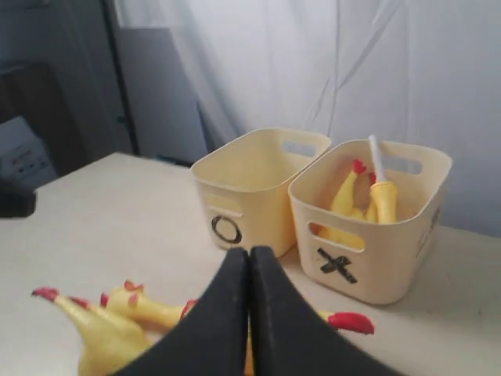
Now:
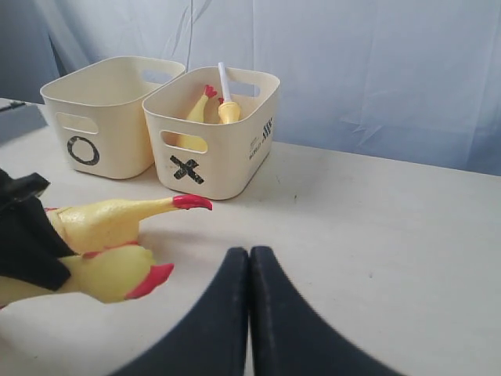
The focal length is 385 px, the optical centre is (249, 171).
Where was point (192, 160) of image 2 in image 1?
[345, 257]
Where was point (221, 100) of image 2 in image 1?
[373, 177]
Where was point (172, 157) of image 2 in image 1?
[320, 249]
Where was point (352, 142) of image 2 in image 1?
out of view
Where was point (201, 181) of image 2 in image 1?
[354, 281]
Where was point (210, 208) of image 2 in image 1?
[372, 332]
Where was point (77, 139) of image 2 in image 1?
[221, 218]
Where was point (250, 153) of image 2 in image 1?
[415, 252]
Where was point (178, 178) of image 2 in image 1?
[325, 272]
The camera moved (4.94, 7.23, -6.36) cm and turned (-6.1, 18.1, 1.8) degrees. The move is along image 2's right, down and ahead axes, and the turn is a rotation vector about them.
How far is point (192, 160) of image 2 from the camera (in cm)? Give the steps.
Same point in image 1: (345, 257)
Lens distortion: small
With the camera's turn undone = (345, 257) rotated by (6.1, -18.1, -1.8) degrees = (223, 212)
Disparity in y = 212 - 160 = 52 px
Pixels from centre = 212 - 171 = 41 px
Depth = (focal length * move down - pixels from centre * move ahead) / disparity = (385 * 7.23 - 41 * (-6.36)) / 52 = (2783.55 - (-260.76)) / 52 = 3044.31 / 52 = 58.5 cm
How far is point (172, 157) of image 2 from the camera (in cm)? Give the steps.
Same point in image 1: (320, 249)
Lens distortion: small
With the camera's turn undone = (320, 249) rotated by (6.1, -18.1, -1.8) degrees = (199, 206)
Disparity in y = 206 - 157 = 49 px
Pixels from centre = 206 - 171 = 35 px
Depth = (focal length * move down - pixels from centre * move ahead) / disparity = (385 * 7.23 - 35 * (-6.36)) / 49 = (2783.55 - (-222.6)) / 49 = 3006.15 / 49 = 61.4 cm
